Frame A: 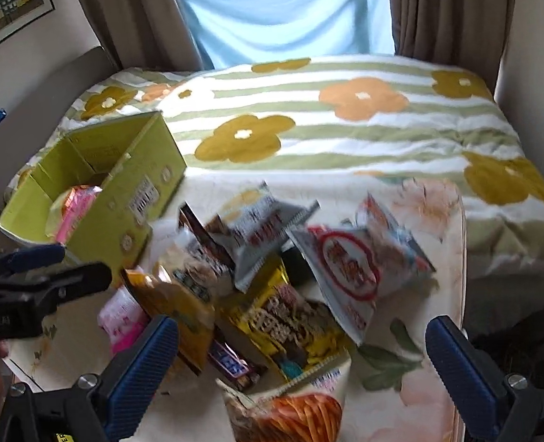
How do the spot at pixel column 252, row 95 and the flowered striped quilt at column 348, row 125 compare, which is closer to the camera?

The flowered striped quilt at column 348, row 125

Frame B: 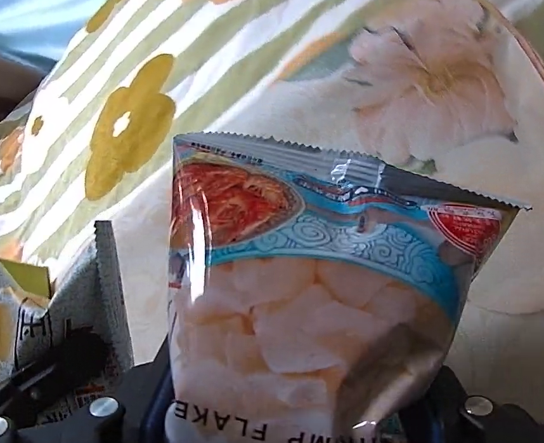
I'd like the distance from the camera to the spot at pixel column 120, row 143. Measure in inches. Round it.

27 in

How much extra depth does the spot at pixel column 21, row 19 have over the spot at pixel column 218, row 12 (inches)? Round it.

19 in

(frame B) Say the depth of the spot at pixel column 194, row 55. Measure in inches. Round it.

25 in

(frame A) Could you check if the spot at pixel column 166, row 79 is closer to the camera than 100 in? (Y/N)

Y

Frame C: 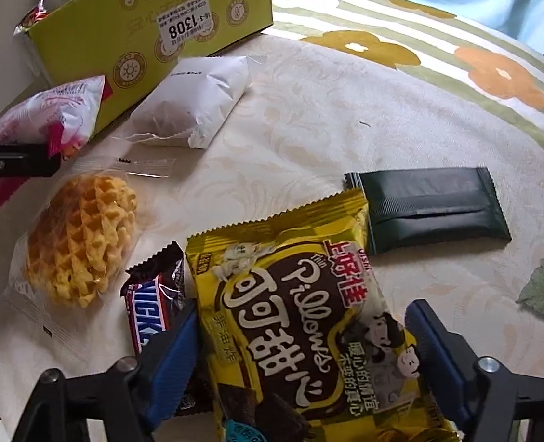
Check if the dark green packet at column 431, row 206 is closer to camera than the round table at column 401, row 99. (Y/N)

Y

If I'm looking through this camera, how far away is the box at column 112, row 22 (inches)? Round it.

6 in

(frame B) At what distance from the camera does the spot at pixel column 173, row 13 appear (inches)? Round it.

28 in

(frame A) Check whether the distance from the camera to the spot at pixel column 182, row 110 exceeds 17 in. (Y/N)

Y

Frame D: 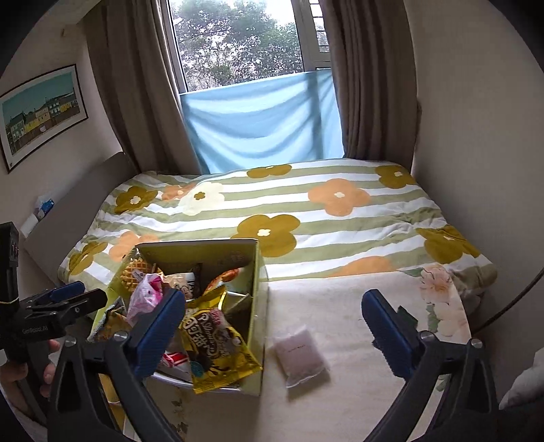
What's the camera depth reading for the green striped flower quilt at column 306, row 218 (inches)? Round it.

35 in

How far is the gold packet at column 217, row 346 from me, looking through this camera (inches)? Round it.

8 in

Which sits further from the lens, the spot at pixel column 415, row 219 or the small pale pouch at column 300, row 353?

The spot at pixel column 415, row 219

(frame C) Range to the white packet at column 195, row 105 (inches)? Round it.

7 in

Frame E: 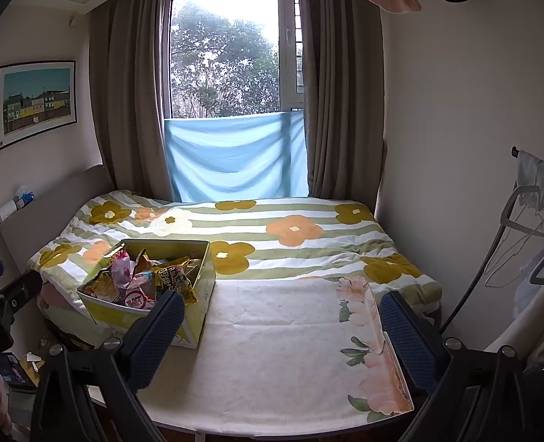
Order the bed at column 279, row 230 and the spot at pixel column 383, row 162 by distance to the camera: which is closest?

The bed at column 279, row 230

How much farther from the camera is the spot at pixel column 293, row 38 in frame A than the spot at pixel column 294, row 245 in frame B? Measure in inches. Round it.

49 in

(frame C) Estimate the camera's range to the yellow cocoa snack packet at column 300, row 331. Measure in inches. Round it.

3 in

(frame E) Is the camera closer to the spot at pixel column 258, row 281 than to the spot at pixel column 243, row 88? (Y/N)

Y

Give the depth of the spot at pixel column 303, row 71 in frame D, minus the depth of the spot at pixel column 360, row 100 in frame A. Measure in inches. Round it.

8 in

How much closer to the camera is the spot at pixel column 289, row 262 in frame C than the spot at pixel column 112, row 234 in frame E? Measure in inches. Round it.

41 in

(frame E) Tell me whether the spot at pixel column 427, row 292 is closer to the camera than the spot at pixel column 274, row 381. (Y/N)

N

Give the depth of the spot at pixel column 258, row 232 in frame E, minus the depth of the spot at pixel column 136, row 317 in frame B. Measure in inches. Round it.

37 in

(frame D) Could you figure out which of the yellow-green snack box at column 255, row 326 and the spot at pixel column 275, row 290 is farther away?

The spot at pixel column 275, row 290

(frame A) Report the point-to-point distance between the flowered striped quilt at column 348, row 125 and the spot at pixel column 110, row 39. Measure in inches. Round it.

61 in

